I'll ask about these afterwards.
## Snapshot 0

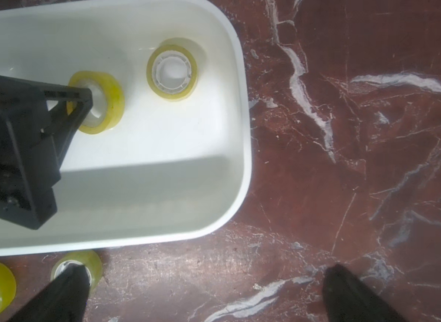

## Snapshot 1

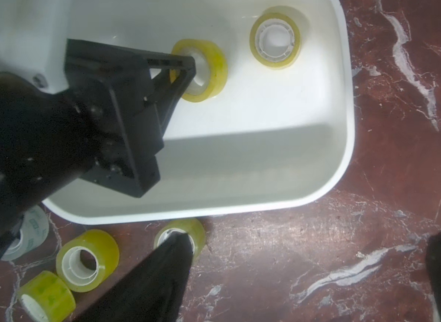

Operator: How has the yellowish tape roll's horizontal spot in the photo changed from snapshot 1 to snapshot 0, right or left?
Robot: left
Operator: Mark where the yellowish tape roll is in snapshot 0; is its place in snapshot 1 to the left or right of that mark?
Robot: right
